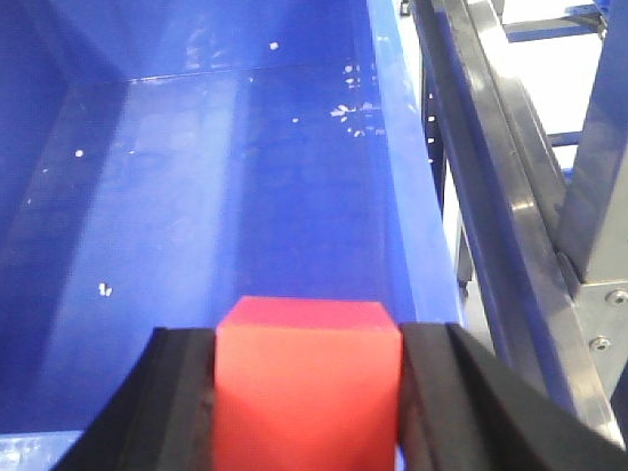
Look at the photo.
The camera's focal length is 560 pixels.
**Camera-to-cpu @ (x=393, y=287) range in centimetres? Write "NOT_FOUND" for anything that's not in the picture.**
NOT_FOUND

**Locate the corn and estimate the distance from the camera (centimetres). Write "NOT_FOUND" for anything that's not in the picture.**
NOT_FOUND

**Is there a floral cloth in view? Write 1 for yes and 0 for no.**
0

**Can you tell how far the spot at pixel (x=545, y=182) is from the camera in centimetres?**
About 44.5 centimetres

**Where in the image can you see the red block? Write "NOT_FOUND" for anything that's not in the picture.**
(x=305, y=396)

